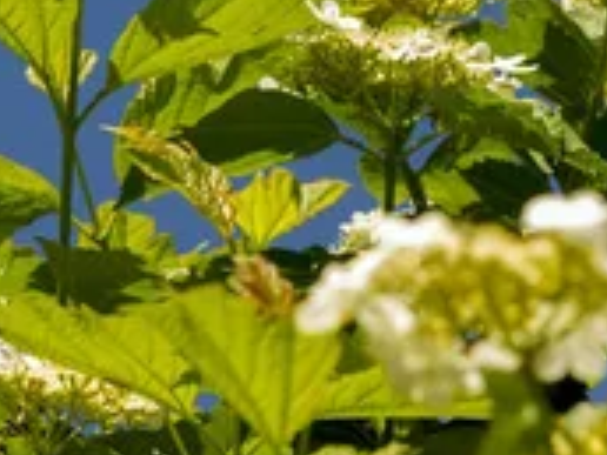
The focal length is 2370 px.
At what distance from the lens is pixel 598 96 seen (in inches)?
128

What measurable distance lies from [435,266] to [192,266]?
1.66m

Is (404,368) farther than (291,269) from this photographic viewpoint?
No

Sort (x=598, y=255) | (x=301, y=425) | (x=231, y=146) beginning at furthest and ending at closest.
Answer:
1. (x=231, y=146)
2. (x=301, y=425)
3. (x=598, y=255)

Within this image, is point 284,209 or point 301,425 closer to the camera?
point 301,425

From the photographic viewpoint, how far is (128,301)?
2.67m

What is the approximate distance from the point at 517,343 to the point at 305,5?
1744mm

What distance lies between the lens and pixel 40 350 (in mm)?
2084

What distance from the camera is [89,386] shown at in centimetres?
267

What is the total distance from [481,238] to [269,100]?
1.94m

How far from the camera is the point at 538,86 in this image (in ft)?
10.8

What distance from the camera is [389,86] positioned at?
3.04 metres

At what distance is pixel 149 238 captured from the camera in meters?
3.42

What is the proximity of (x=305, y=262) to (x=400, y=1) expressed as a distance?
0.61 metres

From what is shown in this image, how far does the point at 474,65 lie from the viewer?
9.75 feet

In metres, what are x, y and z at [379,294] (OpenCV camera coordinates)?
(0.04, 0.04, 1.30)

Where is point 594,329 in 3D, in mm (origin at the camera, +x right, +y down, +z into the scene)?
(153, 54, 1245)

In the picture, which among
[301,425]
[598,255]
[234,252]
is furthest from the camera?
[234,252]

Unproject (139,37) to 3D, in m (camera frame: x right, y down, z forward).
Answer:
(-0.21, -0.24, 2.98)

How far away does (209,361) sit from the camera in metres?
1.69

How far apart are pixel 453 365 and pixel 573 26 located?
6.72 ft

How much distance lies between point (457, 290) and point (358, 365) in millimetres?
756

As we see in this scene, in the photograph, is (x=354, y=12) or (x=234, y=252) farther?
(x=354, y=12)
